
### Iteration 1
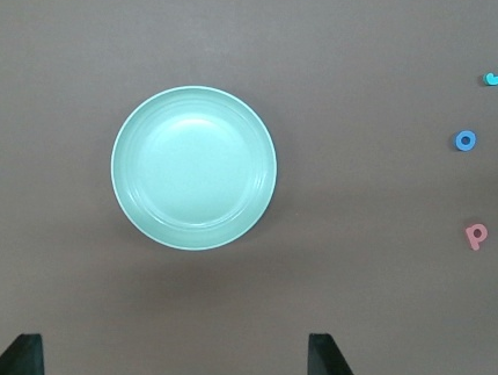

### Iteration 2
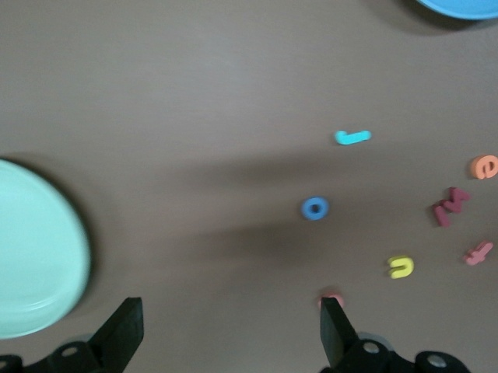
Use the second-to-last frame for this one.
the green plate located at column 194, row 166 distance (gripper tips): 15.6 inches
